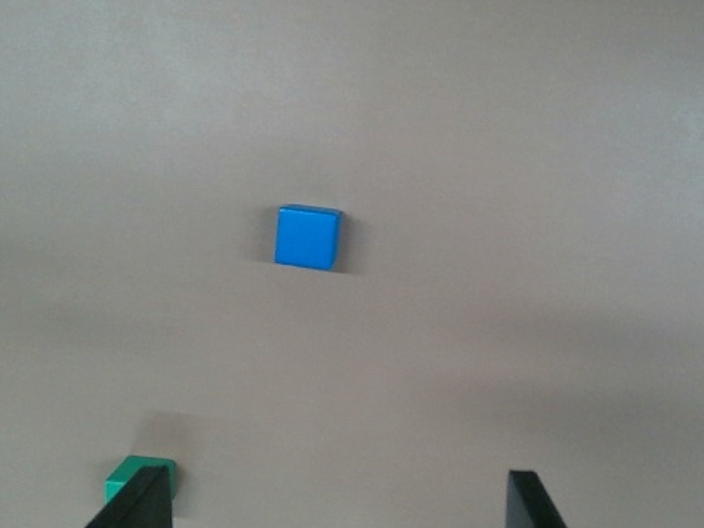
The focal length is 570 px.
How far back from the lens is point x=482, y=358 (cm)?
Close to 56 centimetres.
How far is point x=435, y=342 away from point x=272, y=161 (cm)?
roughly 23 centimetres
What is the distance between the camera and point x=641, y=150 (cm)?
Somewhere near 51 centimetres.
